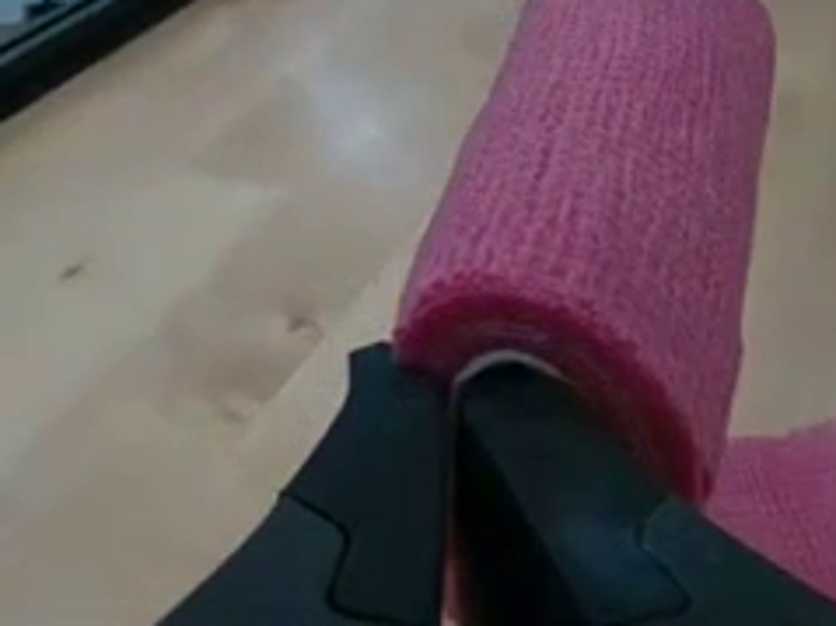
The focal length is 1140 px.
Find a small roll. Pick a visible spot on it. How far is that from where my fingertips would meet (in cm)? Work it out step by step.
Where the fingertips would meet: pixel (441, 407), depth ≈ 11.0 cm
Small roll: pixel (582, 267), depth ≈ 10.1 cm
Forward = object depth − fingertip depth = 10.1 − 11.0 = -0.9 cm
Right of the fingertips ≈ 1.2 cm
Down from the fingertips ≈ -1.4 cm
Total distance = √(forward² + right² + down²) = √((-0.9)² + 1.2² + (-1.4)²) = 2.1 cm
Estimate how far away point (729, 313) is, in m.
0.11
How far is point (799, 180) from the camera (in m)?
0.32
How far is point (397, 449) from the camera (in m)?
0.08
